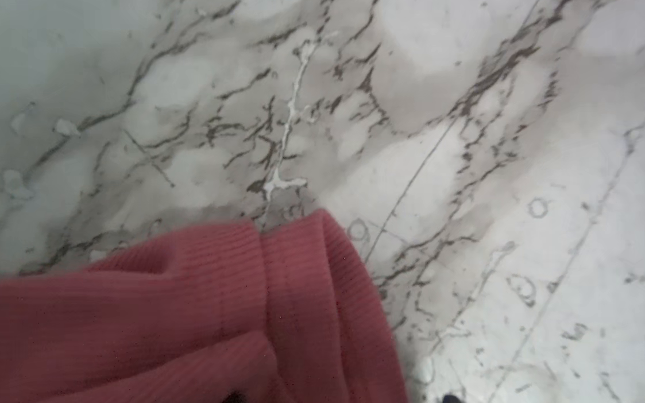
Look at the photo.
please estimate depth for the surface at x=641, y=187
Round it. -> Approximately 11 centimetres.
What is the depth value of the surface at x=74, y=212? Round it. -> Approximately 11 centimetres.
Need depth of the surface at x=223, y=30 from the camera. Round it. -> Approximately 11 centimetres.
